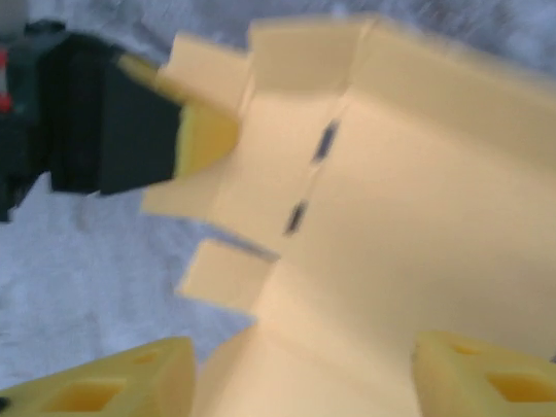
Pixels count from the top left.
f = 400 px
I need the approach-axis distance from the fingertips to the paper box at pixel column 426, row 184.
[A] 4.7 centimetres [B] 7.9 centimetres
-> B
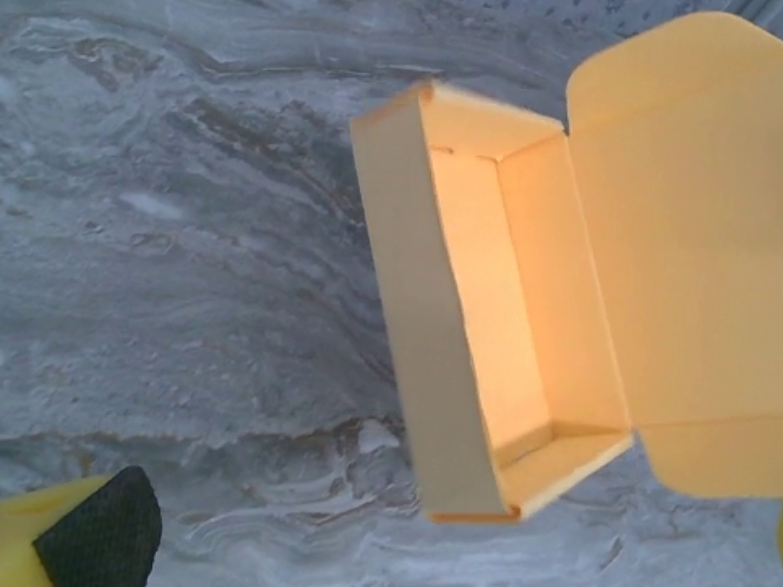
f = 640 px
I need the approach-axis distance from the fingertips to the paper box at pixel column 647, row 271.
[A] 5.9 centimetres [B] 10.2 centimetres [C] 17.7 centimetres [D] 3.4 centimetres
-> C
